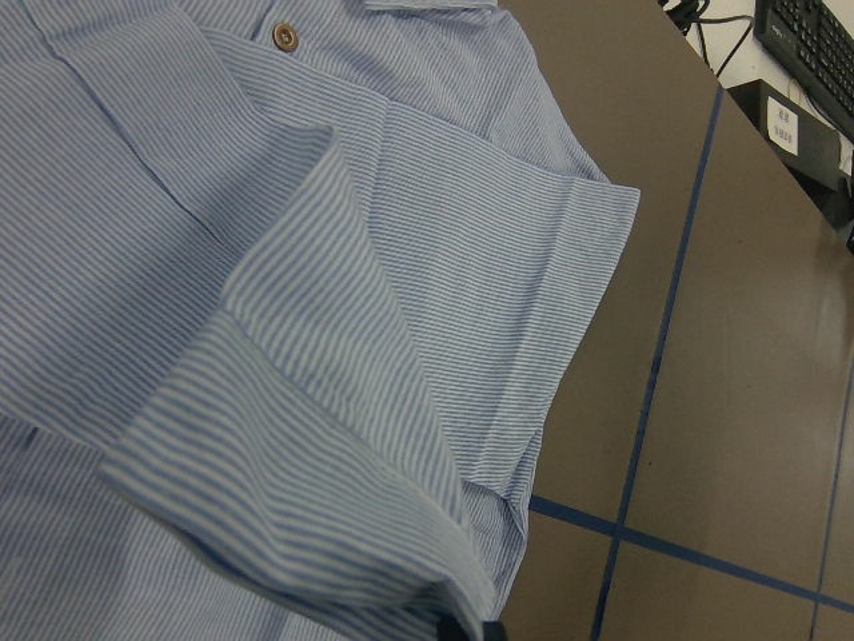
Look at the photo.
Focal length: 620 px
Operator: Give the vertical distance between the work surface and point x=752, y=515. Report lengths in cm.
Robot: Its height is 0.0 cm.
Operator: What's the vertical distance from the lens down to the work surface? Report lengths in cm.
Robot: It's 27.4 cm up.
